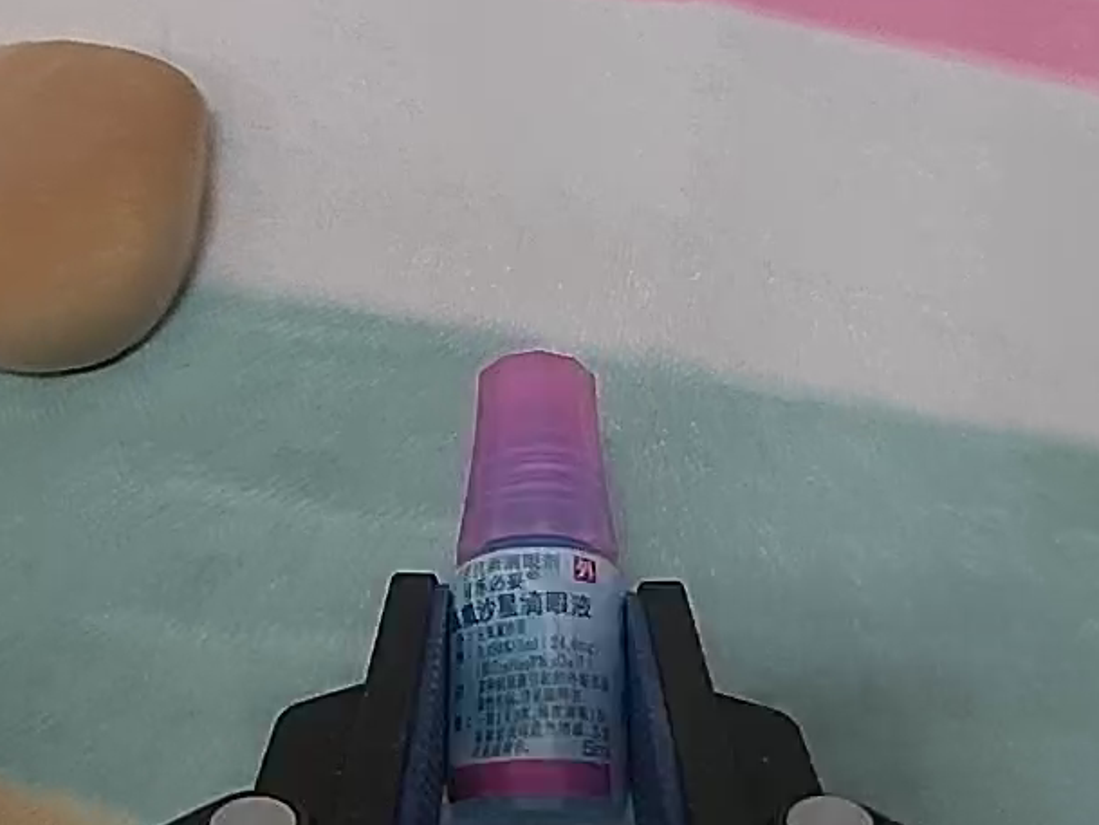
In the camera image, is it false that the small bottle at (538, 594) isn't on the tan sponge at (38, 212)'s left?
no

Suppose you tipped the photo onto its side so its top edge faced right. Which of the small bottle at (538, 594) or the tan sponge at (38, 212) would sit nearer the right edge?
the tan sponge

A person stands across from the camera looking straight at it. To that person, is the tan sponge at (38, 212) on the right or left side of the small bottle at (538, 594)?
right

